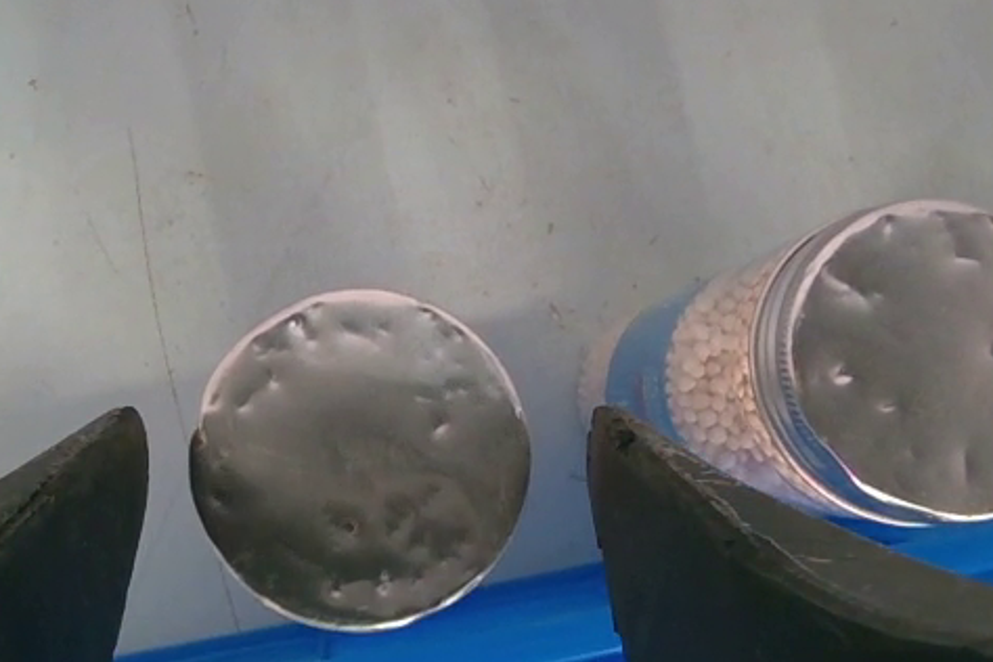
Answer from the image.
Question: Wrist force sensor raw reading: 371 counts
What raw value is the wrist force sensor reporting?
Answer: The wrist force sensor reports 371 counts.

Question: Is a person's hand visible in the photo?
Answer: No, there isn't one.

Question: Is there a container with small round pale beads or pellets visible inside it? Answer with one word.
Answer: Yes

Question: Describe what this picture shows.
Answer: Two round containers with dented silver tops stand on a grey surface by a blue edge, with the dark fingers of a gripper around the left one.

